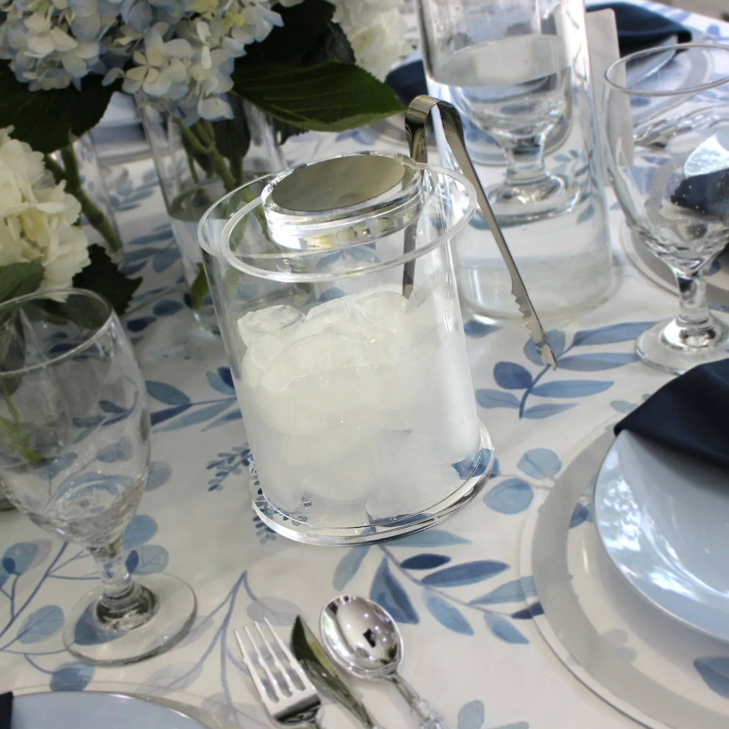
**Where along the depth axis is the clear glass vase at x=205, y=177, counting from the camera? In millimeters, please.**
884mm

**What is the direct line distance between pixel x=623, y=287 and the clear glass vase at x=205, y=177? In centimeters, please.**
28.8cm

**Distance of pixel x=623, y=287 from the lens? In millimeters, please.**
870mm

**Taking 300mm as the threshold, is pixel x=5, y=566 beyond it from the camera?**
Yes

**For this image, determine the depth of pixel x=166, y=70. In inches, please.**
29.0in

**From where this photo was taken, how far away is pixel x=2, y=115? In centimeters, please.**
78.7cm

